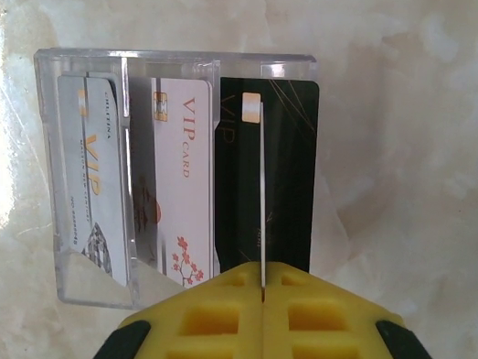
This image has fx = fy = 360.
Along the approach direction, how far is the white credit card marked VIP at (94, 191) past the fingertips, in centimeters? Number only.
6.3

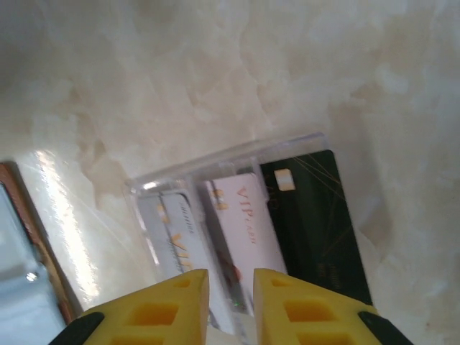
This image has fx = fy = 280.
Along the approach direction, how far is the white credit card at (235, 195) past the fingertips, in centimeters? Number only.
5.9

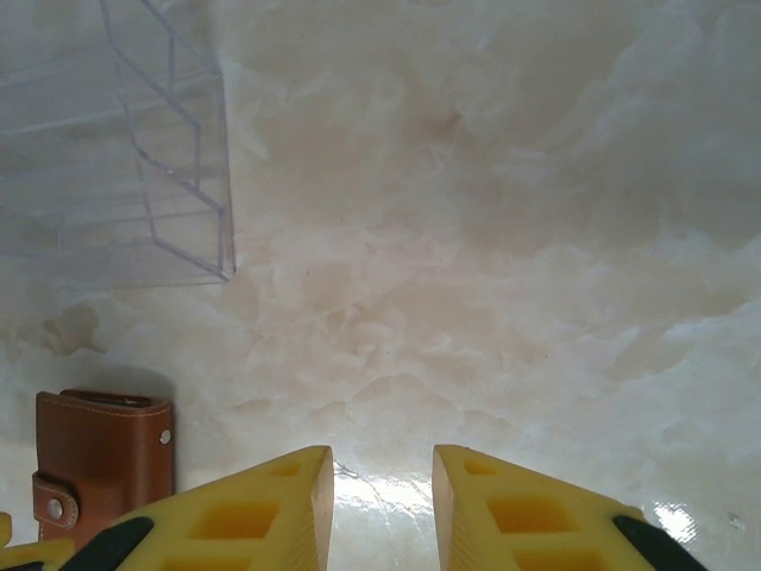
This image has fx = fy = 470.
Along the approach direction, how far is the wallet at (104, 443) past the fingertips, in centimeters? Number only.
9.6

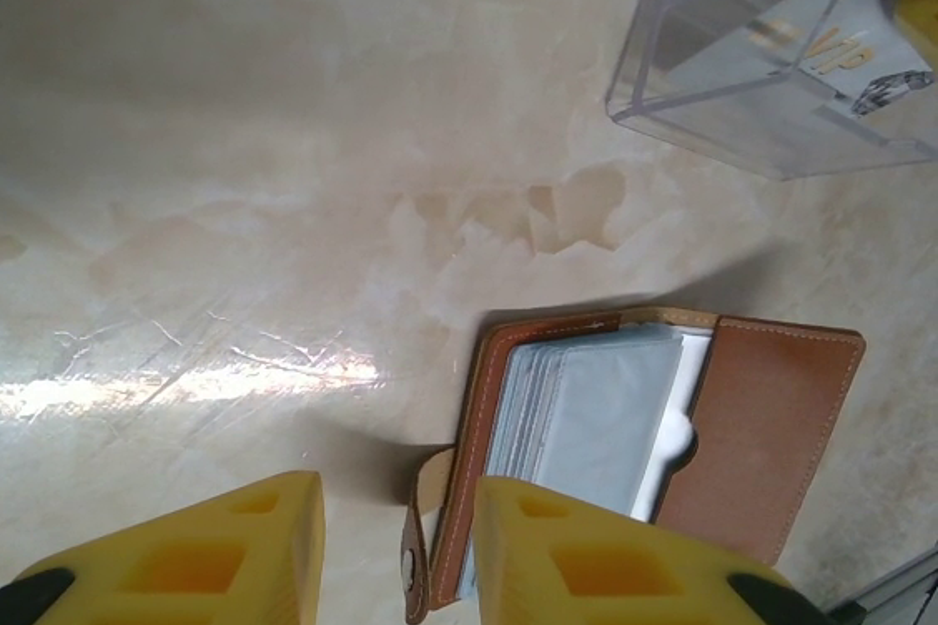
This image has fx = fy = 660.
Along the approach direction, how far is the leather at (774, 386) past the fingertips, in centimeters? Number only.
12.6

